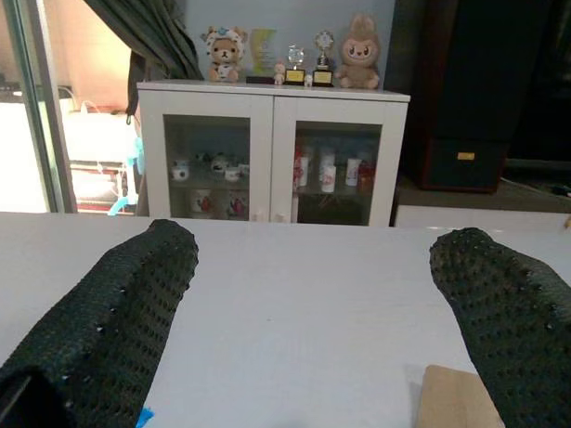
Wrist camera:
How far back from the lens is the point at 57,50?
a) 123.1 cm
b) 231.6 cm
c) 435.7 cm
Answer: a)
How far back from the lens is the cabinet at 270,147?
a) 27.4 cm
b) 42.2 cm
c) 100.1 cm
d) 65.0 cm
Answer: c)
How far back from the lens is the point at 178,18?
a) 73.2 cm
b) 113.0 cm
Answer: b)
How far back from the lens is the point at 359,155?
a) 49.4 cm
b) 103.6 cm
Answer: b)
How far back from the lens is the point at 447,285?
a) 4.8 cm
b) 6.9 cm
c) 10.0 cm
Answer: c)
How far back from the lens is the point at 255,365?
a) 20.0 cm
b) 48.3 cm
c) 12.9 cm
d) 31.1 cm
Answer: d)
